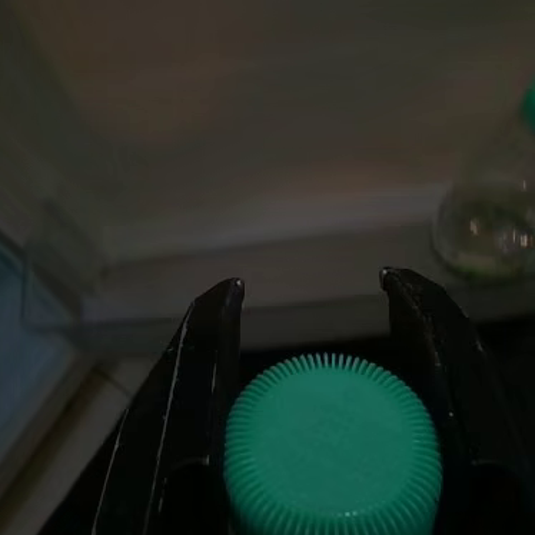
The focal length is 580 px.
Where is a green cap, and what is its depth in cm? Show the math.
Location: (331, 447)
Edge pixels: (225, 449), (441, 449)
Size in pixels = 441 − 225 = 216 px
Real size ≈ 2.7 cm
Distance from the camera = focal length × real size / size in pixels = 580 × 2.7 / 216 = 7.2 cm
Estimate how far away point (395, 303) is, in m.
0.10
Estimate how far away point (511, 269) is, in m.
0.29
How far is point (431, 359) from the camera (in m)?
0.08
